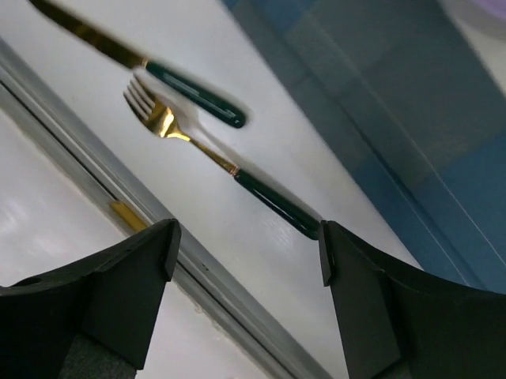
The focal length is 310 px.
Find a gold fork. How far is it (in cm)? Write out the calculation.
Position in the image: (152, 112)
Edges: (127, 90), (311, 238)
Span in pixels = √((311 − 127)² + (238 − 90)²) = 236 px
Real span ≈ 18.3 cm
Distance = focal length × real span ÷ span in pixels = 310 × 18.3 ÷ 236 = 24.0 cm
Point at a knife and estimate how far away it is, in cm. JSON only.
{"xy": [111, 47], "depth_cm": 22.8}
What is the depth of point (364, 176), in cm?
22.3
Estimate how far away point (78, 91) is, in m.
0.25
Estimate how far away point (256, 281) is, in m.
0.28
